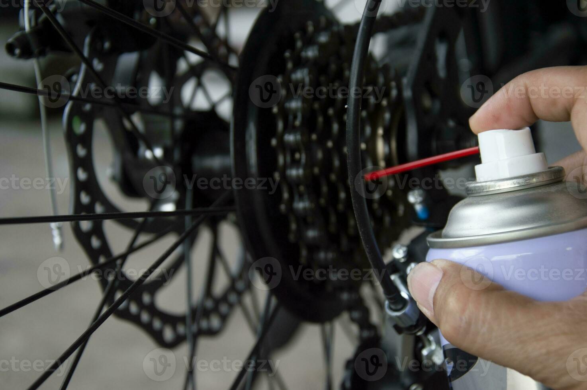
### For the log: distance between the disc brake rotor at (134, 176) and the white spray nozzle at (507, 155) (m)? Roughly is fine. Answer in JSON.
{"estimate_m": 0.22}

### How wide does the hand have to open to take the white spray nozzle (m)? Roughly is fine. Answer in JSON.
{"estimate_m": 0.02}

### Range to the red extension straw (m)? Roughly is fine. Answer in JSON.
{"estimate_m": 0.31}

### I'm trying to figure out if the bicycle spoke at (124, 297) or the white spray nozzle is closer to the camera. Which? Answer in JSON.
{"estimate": "white spray nozzle"}

